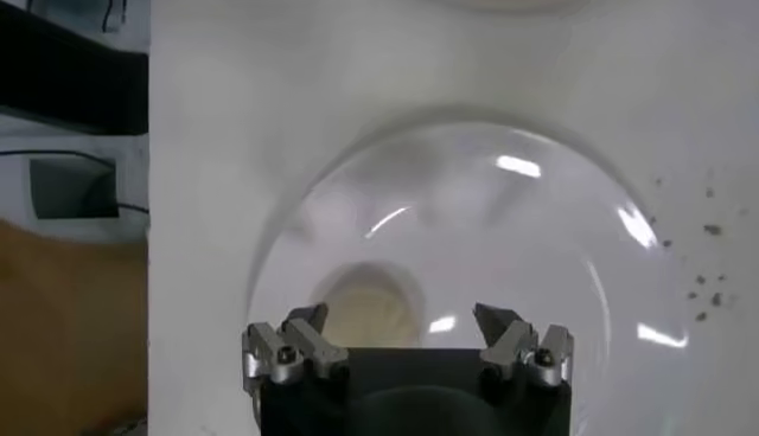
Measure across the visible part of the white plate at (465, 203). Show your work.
Actual size ~ 30.9 cm
Edges: (307, 195), (685, 329)
Apparent size = sqrt((685 - 307)**2 + (329 - 195)**2) = 401 px
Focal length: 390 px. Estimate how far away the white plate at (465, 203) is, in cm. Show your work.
Depth = focal length * actual size / apparent size = 390 * 30.9 / 401 = 30.1 cm
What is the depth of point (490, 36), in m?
0.316
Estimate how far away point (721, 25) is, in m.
0.333
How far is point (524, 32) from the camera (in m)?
0.319
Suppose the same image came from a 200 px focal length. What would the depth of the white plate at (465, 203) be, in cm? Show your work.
Depth = focal length * actual size / apparent size = 200 * 30.9 / 401 = 15.4 cm
